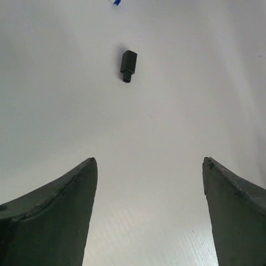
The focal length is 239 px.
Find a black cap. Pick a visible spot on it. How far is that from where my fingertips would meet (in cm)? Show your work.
Where the fingertips would meet: pixel (150, 162), depth ≈ 14.9 cm
Black cap: pixel (128, 66), depth ≈ 25.5 cm
Ahead = object depth - fingertip depth = 25.5 - 14.9 = 10.6 cm
Right of the fingertips ≈ -2.4 cm
Down from the fingertips ≈ -9.0 cm
Total distance = √(ahead² + right² + down²) = √(10.6² + (-2.4)² + (-9.0)²) = 14.1 cm
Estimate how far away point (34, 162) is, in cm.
20.3
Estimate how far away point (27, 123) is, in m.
0.203
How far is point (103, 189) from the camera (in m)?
0.235
